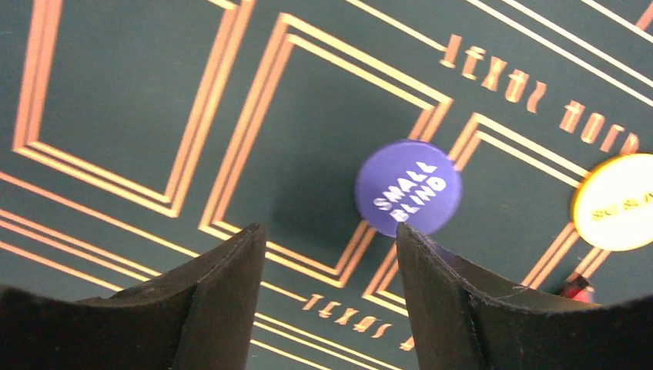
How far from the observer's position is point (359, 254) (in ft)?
0.559

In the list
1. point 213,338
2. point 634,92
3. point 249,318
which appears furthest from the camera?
point 634,92

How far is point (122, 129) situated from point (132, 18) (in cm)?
4.8

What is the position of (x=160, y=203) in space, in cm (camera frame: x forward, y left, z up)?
(16.3, 8.4, -0.7)

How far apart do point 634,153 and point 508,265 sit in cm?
7.5

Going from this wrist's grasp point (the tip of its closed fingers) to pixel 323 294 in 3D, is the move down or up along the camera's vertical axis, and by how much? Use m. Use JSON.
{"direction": "down", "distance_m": 0.030}

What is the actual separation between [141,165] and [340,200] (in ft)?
0.314

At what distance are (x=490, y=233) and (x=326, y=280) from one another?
8.6cm

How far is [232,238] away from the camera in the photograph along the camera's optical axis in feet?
0.400

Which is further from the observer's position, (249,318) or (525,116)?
(525,116)

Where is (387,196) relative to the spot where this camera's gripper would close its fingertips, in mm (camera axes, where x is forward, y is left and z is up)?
(8, -28, 23)

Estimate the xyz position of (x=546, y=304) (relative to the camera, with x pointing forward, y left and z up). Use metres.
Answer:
(0.064, -0.041, -0.022)

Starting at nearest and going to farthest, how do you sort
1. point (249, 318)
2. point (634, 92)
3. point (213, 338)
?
point (213, 338) → point (249, 318) → point (634, 92)

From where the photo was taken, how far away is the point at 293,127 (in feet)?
0.490

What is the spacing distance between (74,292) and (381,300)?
0.169 metres

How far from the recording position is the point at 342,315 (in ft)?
0.601

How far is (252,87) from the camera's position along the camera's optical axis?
0.472 ft

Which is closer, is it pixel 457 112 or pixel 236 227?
pixel 457 112

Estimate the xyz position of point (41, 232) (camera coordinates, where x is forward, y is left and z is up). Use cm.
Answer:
(17.0, 15.0, -2.2)

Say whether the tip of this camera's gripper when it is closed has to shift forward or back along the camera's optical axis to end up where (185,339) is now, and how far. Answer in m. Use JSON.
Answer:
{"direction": "back", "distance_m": 0.081}

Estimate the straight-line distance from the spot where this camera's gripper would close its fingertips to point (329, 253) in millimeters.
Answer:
23

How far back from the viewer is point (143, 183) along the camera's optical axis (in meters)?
0.160

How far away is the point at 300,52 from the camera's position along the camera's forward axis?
0.139 meters

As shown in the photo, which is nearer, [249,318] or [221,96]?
[249,318]

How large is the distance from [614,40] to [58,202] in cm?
26.1

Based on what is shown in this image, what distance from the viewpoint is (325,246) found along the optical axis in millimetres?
169

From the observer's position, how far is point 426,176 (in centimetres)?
15.3
